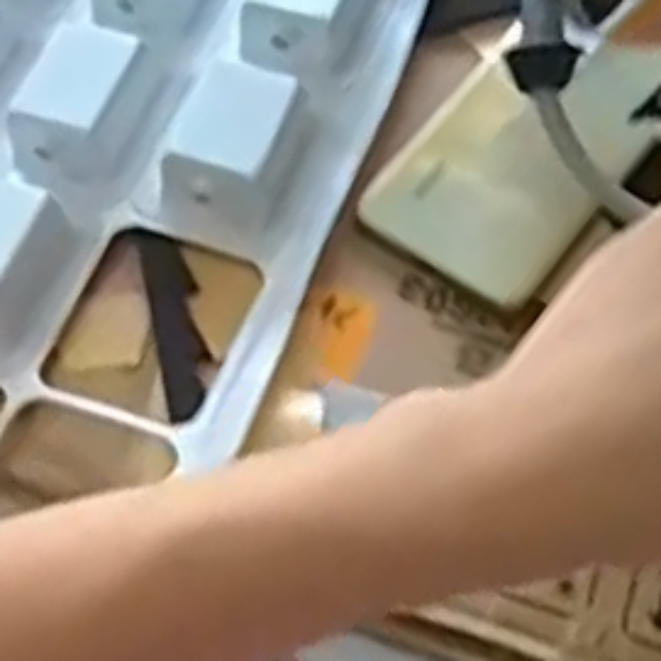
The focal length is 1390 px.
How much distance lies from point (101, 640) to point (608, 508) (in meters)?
0.116

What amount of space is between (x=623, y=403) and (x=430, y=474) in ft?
0.151

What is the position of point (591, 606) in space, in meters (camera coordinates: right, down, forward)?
(0.085, 0.089, 0.473)

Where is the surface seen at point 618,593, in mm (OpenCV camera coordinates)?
(94, 86, 475)

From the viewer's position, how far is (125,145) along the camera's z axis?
55.4 cm

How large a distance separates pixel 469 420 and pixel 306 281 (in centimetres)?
20.2

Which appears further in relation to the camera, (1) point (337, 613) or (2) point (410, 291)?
(2) point (410, 291)

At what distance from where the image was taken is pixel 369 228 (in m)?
0.545

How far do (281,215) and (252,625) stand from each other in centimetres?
23.8

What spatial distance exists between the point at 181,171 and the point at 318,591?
24.7 centimetres

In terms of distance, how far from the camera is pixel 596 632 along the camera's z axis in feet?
1.542

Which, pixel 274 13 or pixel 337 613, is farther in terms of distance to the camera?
pixel 274 13

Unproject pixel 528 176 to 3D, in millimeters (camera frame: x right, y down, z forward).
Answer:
(81, -63, 574)

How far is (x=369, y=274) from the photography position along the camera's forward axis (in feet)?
1.761

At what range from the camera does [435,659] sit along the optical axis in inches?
18.53

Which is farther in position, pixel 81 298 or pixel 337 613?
pixel 81 298

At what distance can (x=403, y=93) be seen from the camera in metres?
0.574

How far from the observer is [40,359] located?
507 millimetres

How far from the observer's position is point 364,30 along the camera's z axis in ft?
1.921

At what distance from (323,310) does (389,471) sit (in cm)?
21.1

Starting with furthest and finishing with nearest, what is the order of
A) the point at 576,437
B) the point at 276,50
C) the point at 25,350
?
the point at 276,50 > the point at 25,350 > the point at 576,437

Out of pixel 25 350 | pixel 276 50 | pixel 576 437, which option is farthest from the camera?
pixel 276 50

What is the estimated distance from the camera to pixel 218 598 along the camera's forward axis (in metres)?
0.318
